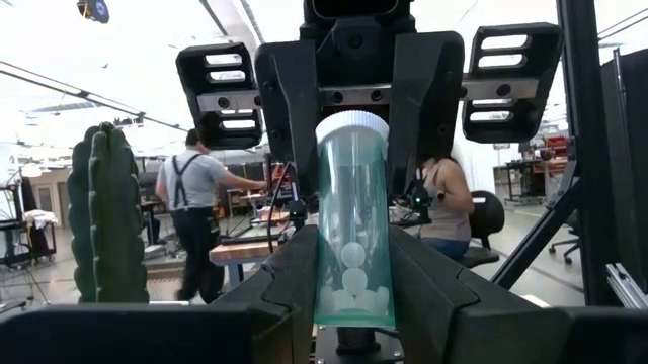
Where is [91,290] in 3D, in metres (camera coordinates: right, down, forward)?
(-0.234, 0.106, 0.324)

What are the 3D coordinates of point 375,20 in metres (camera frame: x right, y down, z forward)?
(0.025, -0.085, 0.170)

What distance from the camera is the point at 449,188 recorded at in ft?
5.65

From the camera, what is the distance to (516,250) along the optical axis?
18.37 inches

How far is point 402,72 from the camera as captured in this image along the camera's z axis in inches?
5.98

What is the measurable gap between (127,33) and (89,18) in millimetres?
450

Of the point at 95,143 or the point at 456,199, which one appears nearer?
the point at 95,143

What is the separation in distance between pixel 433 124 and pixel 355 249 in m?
0.09

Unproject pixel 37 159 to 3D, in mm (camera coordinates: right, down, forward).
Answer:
(-3896, -344, 4385)

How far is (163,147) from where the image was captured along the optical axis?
17.068 ft

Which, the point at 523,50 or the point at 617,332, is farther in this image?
the point at 523,50

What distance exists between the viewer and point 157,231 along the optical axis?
541.3 centimetres

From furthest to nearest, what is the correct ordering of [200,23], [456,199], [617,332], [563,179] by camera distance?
1. [200,23]
2. [456,199]
3. [563,179]
4. [617,332]

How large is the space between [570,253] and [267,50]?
13.722 feet

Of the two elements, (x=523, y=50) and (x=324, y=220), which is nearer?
(x=324, y=220)

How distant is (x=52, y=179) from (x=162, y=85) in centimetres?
207.4

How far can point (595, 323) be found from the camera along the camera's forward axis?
0.117ft

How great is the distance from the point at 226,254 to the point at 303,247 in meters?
1.55

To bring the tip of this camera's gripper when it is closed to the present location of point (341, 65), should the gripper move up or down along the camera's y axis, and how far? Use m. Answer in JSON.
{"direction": "up", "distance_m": 0.084}

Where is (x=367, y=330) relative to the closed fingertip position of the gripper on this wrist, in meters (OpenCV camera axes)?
(0.050, 0.193, 0.367)

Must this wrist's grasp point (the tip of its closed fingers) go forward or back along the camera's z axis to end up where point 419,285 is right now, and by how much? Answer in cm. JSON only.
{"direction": "back", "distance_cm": 3.4}

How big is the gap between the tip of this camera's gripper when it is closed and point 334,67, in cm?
10.8

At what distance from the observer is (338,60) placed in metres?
0.18

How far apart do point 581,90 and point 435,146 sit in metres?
0.42

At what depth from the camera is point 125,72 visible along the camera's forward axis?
4222mm

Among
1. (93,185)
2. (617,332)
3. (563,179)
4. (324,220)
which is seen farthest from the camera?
(563,179)

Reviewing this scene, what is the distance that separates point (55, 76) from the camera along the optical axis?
3851 mm
